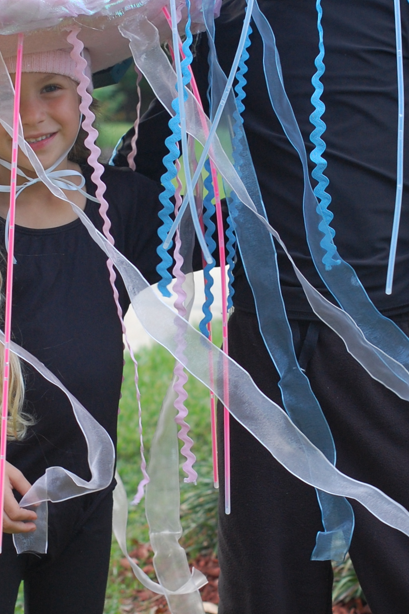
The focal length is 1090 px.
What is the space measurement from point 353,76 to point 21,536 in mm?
1028

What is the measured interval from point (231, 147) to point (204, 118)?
109 mm

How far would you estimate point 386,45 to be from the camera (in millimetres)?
2013

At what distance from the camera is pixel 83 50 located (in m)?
2.07

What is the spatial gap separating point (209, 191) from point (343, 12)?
1.37ft

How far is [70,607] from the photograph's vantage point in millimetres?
2096

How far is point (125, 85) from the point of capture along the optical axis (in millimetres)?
17188

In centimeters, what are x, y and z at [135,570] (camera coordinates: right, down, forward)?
(-13, 49, 204)

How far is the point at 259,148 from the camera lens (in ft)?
6.80

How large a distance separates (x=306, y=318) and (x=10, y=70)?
71 centimetres

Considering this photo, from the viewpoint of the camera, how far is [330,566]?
2149mm

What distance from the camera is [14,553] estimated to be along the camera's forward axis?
202cm

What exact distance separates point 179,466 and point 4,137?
728 mm

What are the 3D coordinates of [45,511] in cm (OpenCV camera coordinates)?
(-28, 36, 196)

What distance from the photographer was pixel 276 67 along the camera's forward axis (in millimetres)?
1899

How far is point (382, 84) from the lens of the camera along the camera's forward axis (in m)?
2.01

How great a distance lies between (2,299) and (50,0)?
567 mm

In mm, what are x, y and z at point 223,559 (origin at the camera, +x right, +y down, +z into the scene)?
(37, 497, 2188)
